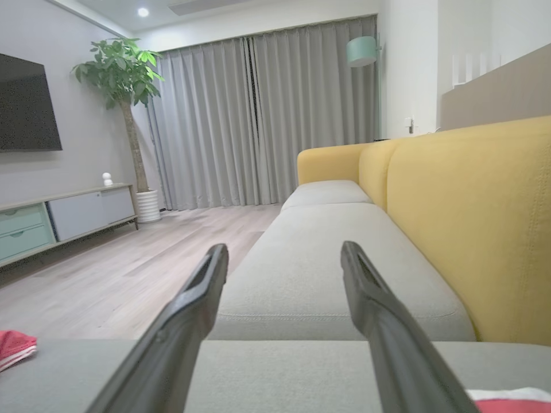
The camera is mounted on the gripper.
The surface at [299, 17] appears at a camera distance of 3.31 meters.
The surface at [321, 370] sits 0.34 meters from the camera.
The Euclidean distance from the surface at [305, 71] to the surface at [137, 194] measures 2.40 meters.
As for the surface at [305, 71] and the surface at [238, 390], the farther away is the surface at [305, 71].
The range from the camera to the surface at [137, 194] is 3.15 meters.
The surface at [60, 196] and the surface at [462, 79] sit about 2.76 meters from each other.
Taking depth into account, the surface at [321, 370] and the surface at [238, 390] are 0.11 meters apart.
